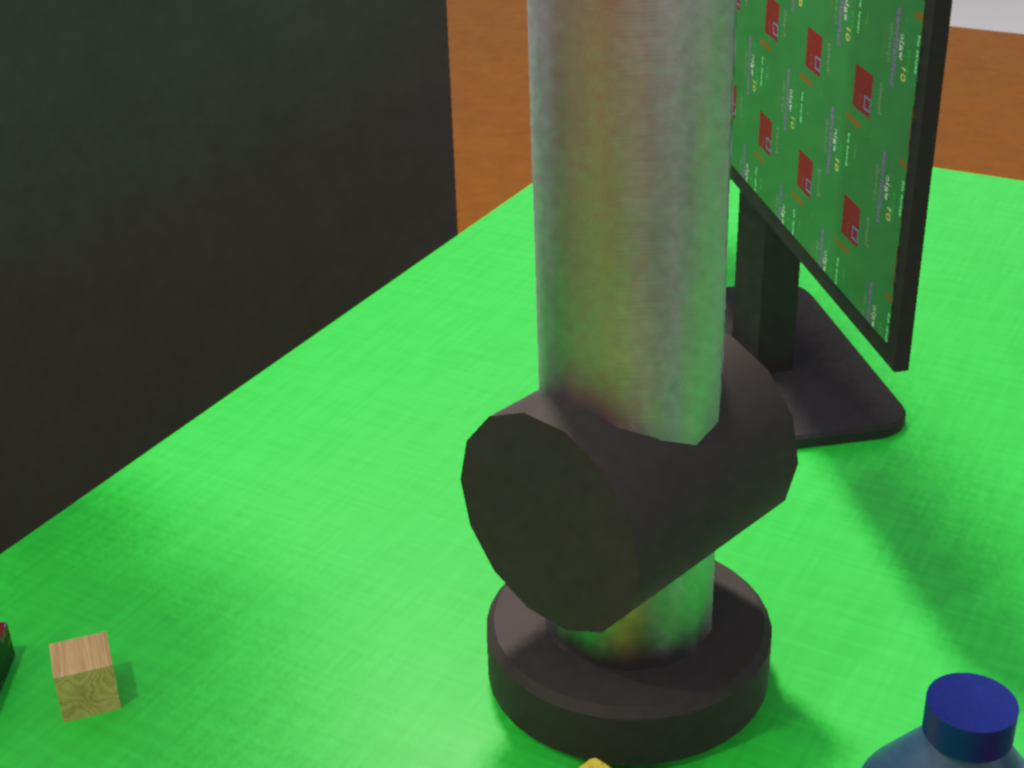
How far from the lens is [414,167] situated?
60.34 inches

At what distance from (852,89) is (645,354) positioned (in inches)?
8.80

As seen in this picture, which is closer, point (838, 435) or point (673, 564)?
point (673, 564)

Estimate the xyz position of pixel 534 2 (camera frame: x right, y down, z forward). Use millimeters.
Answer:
(9, -146, 558)

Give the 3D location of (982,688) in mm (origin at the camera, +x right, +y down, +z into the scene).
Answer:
(159, 103, 493)

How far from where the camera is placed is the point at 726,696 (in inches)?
26.27

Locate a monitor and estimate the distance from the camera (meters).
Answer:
(833, 197), 0.776 meters

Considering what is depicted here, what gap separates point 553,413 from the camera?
61.9cm

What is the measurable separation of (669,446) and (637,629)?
0.098m

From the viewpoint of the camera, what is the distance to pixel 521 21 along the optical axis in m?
4.923

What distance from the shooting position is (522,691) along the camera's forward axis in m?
0.679

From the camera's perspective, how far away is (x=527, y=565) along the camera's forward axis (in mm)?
659

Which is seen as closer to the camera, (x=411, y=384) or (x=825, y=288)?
(x=825, y=288)

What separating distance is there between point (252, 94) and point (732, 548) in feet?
2.190

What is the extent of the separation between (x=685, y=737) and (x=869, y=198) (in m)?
0.279

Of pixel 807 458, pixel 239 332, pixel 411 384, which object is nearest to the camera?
pixel 807 458

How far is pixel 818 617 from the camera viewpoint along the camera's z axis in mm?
765

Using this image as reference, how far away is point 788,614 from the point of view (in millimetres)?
768
